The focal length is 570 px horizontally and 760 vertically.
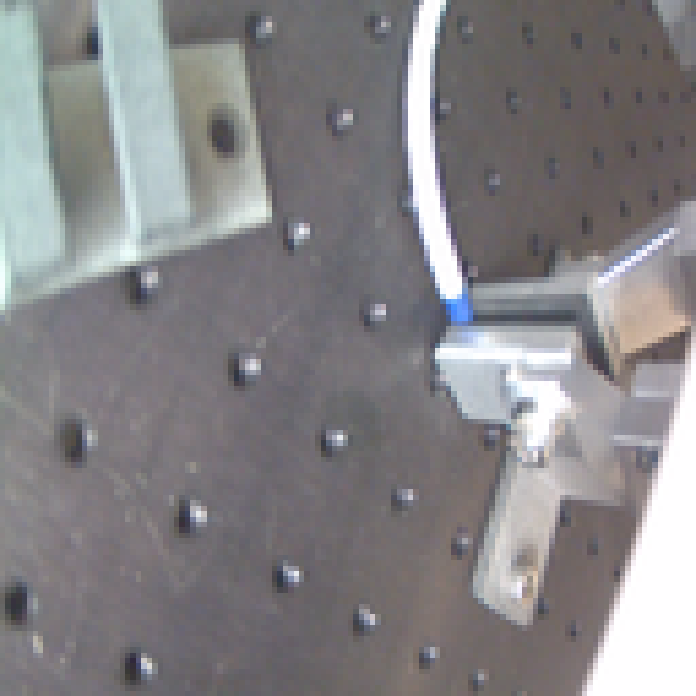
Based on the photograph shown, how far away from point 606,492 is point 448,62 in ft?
0.332

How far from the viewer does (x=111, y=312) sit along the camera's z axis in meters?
0.095

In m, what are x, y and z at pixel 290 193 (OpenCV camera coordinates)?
(-0.011, -0.024, 0.118)

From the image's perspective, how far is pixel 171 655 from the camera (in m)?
0.100

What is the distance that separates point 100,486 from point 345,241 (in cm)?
6.5

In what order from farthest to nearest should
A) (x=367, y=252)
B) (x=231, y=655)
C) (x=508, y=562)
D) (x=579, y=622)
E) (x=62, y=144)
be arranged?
(x=579, y=622), (x=508, y=562), (x=367, y=252), (x=231, y=655), (x=62, y=144)

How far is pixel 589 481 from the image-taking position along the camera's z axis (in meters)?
0.151

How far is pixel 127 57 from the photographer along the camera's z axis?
0.233 feet

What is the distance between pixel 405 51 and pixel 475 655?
12.6 centimetres

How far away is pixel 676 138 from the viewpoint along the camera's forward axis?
252mm

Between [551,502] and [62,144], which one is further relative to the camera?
[551,502]

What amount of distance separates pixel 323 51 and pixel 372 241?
0.035 meters

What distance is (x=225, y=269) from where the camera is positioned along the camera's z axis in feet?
0.357

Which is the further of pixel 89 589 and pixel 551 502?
pixel 551 502

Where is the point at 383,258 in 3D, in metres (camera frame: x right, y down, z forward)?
(0.009, -0.016, 0.133)

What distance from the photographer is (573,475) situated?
0.154 m

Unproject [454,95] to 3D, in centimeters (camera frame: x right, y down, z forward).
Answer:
(3.0, -5.2, 14.9)

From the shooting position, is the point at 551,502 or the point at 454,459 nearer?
the point at 454,459

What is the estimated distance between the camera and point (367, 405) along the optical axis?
0.424ft

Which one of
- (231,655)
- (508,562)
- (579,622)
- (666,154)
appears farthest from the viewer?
(666,154)

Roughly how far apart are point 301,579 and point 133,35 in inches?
3.41

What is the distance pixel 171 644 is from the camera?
10.0 centimetres

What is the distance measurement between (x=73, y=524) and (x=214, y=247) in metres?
0.047
